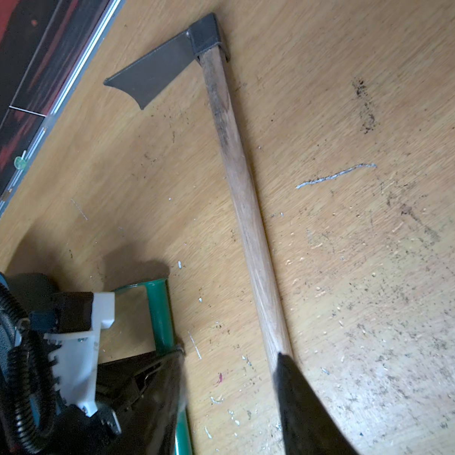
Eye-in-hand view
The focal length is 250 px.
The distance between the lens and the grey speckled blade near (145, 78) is 28 cm.
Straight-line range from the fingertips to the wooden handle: 15 cm.
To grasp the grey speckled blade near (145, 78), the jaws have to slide left.
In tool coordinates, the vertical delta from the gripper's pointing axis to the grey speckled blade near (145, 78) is 10 cm up.
